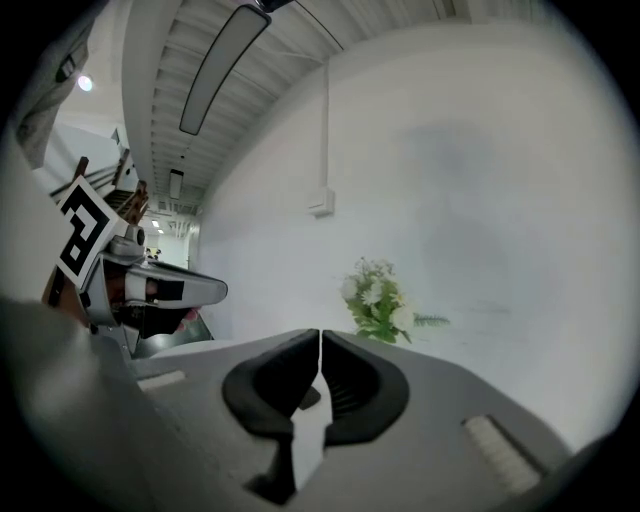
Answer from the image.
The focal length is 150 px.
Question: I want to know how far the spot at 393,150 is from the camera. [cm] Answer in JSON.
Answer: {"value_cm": 38.1}

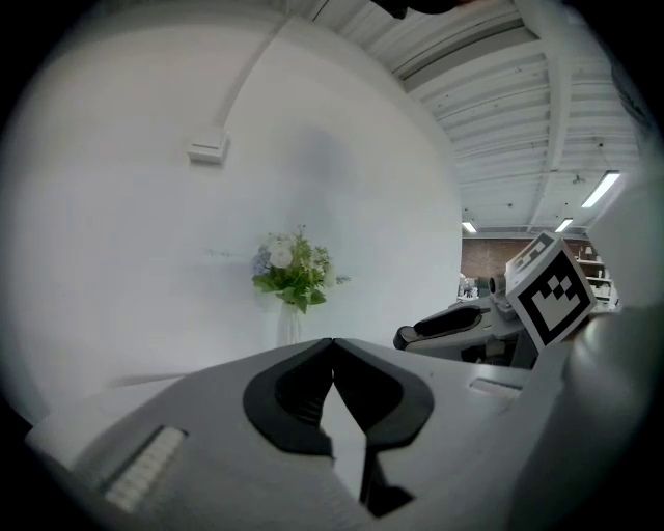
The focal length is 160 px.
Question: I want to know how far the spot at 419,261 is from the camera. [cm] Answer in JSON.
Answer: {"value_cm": 80.2}

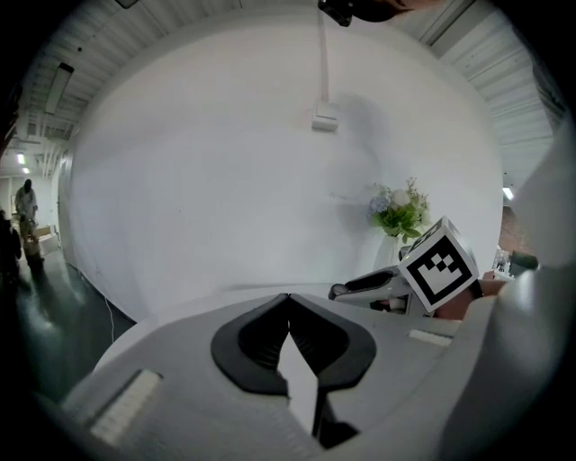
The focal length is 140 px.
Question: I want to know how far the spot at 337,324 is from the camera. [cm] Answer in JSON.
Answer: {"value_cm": 6.1}

